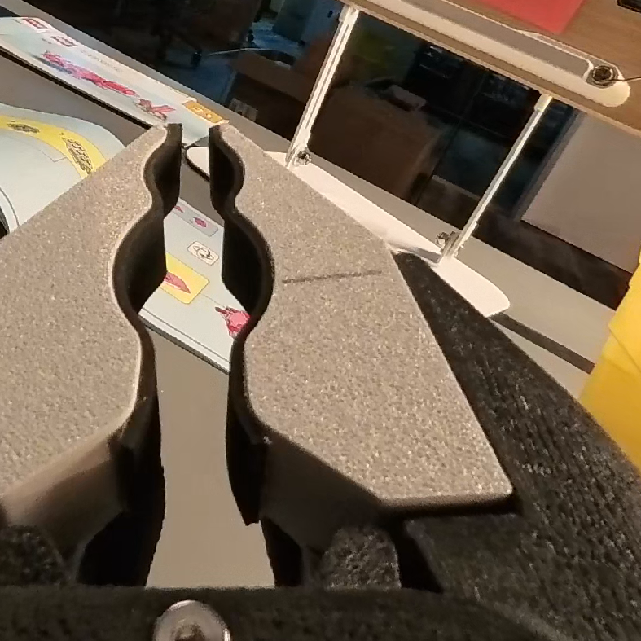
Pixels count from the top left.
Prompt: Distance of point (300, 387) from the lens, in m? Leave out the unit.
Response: 0.08

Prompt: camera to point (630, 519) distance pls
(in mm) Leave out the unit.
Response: 74

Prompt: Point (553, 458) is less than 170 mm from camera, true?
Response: yes

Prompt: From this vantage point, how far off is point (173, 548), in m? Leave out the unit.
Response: 0.20

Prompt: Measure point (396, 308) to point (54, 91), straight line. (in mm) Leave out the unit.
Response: 449

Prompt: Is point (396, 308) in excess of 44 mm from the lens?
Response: yes

